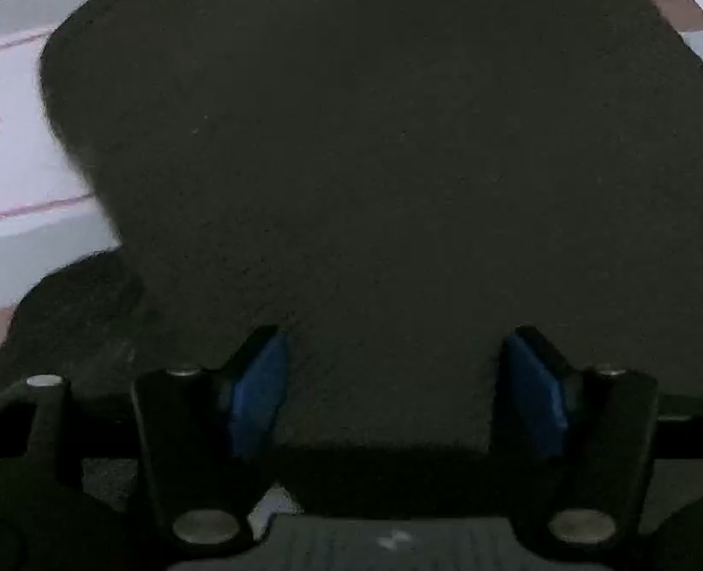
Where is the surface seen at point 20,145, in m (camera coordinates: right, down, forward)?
(-0.129, -0.051, 0.223)

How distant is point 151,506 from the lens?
7.1 cm

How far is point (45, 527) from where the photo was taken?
2.45 inches

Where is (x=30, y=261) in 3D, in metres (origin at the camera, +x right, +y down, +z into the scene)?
(-0.112, -0.005, 0.207)

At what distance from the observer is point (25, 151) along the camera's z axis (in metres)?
0.223

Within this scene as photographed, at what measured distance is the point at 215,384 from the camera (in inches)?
4.21

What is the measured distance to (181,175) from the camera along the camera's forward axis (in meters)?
0.185

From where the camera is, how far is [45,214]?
0.705ft

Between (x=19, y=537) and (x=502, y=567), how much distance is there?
0.051 metres

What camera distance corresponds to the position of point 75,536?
62 millimetres

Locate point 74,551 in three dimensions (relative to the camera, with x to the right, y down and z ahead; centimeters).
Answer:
(-2.9, 2.9, 6.0)

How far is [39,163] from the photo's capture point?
0.222 m

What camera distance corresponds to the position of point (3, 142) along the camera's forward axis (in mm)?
222
